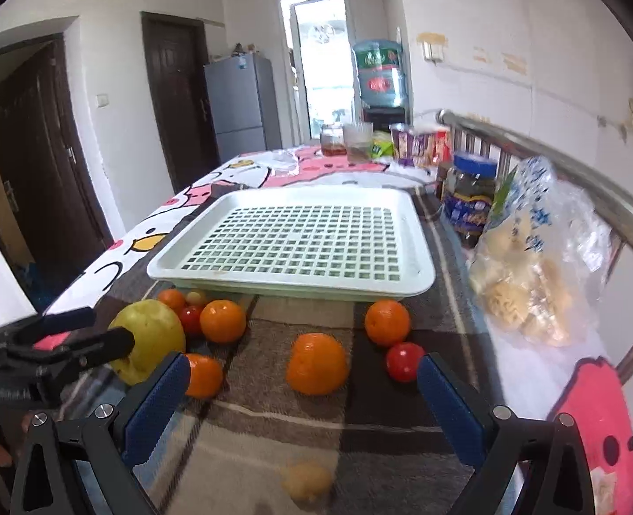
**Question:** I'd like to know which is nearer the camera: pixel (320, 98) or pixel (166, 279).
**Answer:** pixel (166, 279)

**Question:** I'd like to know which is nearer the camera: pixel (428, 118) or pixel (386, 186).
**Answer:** pixel (386, 186)

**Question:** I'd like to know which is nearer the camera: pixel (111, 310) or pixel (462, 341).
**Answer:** pixel (462, 341)

